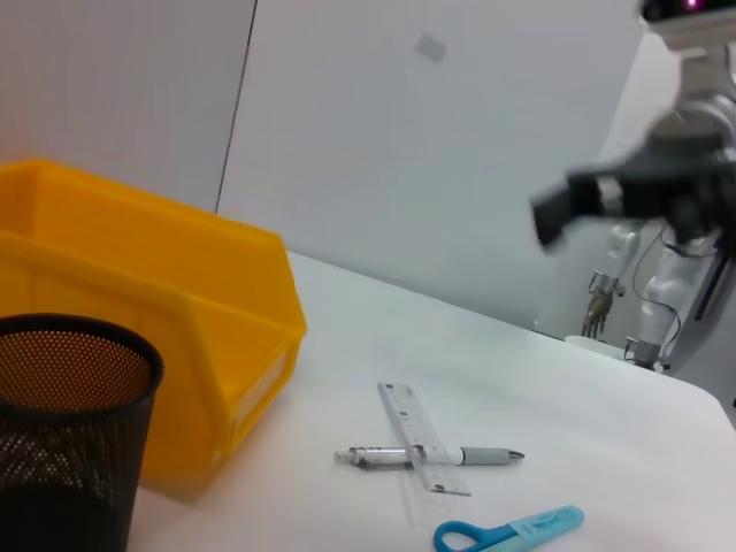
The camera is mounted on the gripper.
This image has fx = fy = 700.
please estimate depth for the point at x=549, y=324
~247.9 cm.

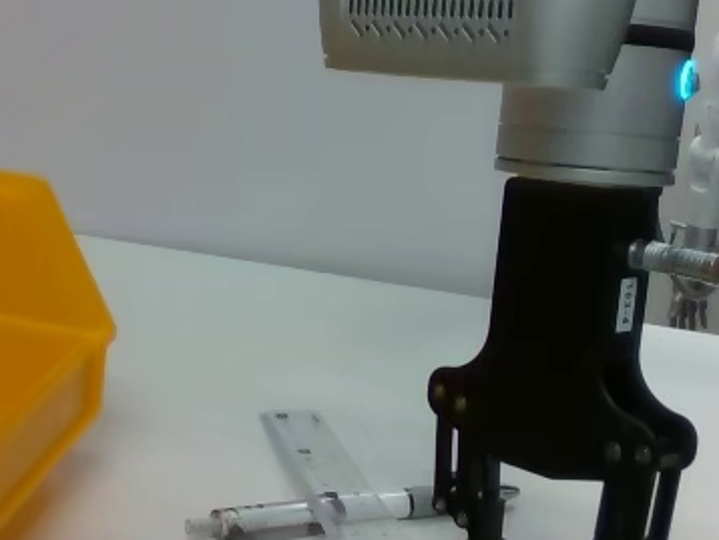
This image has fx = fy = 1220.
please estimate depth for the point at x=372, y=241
~82.9 cm.

